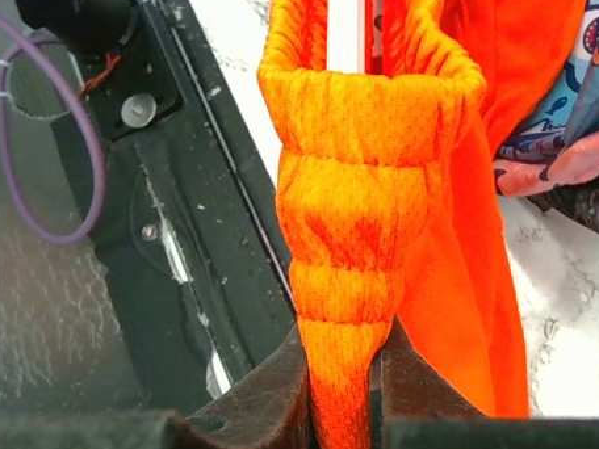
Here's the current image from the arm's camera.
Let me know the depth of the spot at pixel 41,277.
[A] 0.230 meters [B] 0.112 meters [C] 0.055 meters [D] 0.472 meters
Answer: D
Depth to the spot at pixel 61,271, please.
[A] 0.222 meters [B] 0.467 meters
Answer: B
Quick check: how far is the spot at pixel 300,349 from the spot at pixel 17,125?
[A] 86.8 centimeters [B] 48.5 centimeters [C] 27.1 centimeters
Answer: B
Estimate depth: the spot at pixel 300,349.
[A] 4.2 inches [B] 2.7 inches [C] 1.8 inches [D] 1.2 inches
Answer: A
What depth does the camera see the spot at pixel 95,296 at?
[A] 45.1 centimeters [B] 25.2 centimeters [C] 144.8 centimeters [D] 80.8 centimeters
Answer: A
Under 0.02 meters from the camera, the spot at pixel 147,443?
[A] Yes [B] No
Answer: B
